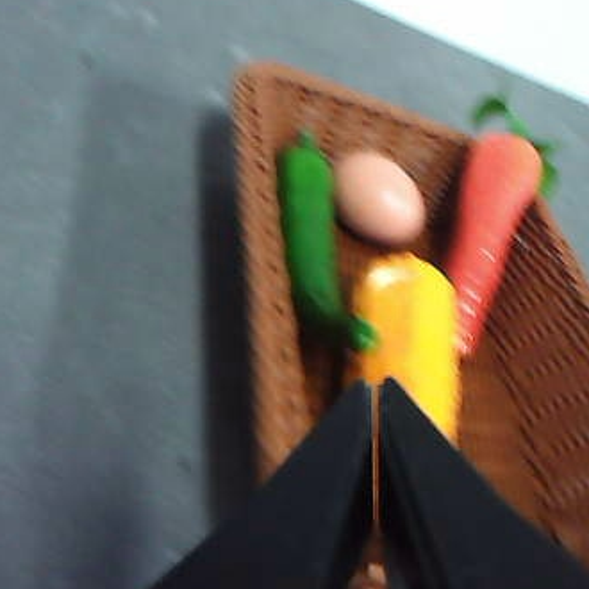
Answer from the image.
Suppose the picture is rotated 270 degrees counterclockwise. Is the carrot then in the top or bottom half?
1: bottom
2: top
1: bottom
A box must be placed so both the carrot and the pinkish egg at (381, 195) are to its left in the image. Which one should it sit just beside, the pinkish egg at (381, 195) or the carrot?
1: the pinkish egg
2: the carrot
2: the carrot
